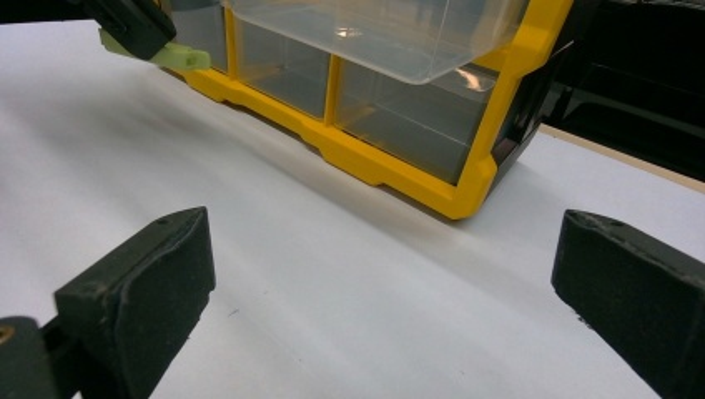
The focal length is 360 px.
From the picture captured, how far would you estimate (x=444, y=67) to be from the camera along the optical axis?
149 millimetres

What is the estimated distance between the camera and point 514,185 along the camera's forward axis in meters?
0.313

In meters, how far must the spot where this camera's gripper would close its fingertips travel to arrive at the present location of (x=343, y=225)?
0.132

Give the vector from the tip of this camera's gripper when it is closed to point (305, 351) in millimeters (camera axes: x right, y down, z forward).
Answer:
(-31, 63, 57)

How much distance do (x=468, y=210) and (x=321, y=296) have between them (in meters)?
0.113

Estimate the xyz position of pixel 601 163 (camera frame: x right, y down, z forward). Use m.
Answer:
(0.260, -0.038, 0.373)

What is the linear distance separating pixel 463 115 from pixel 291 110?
0.152 m

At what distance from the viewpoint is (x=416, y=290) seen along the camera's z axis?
20.8cm

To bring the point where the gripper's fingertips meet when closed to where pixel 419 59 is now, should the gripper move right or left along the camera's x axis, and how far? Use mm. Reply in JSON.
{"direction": "right", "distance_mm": 18}

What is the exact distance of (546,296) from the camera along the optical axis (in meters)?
0.217

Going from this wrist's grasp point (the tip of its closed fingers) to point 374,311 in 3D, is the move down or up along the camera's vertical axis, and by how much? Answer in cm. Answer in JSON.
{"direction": "down", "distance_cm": 5.1}

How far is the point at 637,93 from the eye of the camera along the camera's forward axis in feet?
3.492

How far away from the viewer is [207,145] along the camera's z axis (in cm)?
29.7

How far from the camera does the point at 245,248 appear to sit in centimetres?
21.4

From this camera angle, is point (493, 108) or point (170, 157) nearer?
point (493, 108)

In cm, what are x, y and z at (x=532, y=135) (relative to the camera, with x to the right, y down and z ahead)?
(16.4, -5.8, 32.4)

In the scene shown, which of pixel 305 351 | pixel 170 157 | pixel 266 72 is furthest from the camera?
pixel 266 72

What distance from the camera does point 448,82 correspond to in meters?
0.224

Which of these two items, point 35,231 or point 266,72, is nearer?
point 35,231

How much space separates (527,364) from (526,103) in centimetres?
17.2

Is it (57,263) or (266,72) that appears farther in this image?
(266,72)

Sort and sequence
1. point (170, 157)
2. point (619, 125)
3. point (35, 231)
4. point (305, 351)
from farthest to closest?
point (619, 125) → point (170, 157) → point (35, 231) → point (305, 351)

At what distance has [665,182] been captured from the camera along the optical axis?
360 millimetres

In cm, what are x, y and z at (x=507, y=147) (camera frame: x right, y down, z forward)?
(11.5, -3.9, 26.4)

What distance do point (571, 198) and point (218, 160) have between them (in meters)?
0.297

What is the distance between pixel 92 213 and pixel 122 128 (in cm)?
10.9

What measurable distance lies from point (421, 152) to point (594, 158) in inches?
9.52
